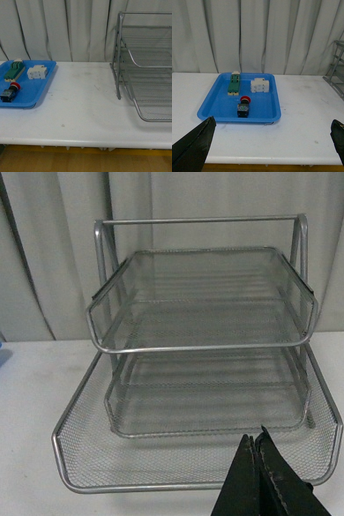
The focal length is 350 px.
depth of the spot at pixel (231,475) (centimetres): 7.8
lens-to-spot at pixel (158,414) distance (centimetres): 53.4
more distant of the spot at pixel (237,254) / the spot at pixel (134,416): spot at pixel (237,254)
the spot at pixel (20,257) depth estimate (centimetres): 70.1
the spot at pixel (77,212) observed depth (centimetres): 61.5
sensor-to-spot at pixel (71,243) distance (centimetres): 64.7
